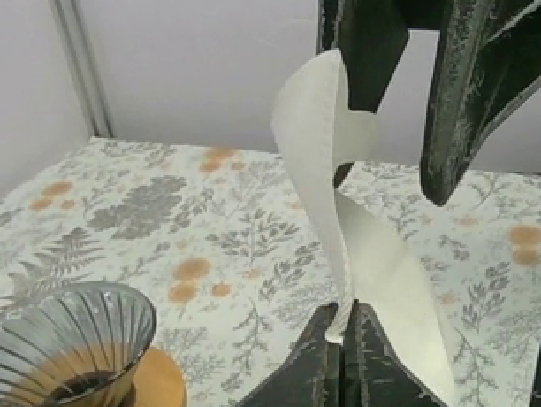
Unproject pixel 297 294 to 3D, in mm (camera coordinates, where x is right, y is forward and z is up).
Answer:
(28, 681, -90)

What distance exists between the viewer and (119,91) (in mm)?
1094

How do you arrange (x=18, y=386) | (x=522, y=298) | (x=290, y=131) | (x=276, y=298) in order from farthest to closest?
(x=276, y=298) > (x=522, y=298) > (x=18, y=386) > (x=290, y=131)

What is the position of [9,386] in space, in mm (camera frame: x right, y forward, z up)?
(-154, 426, -109)

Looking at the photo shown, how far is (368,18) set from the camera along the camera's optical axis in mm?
185

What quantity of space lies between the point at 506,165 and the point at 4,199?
66.4 centimetres

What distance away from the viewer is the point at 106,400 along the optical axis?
405 millimetres

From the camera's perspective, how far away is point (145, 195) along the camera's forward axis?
90.6cm

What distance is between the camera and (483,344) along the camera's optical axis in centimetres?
57.9

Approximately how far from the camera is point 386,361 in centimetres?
10.6

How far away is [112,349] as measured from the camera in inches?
18.08

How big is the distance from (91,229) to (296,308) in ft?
1.017

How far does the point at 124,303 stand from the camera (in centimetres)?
44.8

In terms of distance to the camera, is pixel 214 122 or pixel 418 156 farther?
pixel 214 122

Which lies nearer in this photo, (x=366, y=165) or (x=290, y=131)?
(x=290, y=131)

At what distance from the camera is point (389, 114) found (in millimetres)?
916

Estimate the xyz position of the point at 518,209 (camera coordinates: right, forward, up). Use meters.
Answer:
(0.278, 0.751, -0.007)

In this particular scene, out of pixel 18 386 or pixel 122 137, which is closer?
pixel 18 386

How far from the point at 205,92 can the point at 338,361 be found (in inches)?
37.21

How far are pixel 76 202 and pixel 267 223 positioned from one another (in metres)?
0.267

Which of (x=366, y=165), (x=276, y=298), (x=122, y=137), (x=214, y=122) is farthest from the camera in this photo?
(x=122, y=137)

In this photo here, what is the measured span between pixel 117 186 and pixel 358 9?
797 millimetres

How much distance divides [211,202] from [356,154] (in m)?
0.693
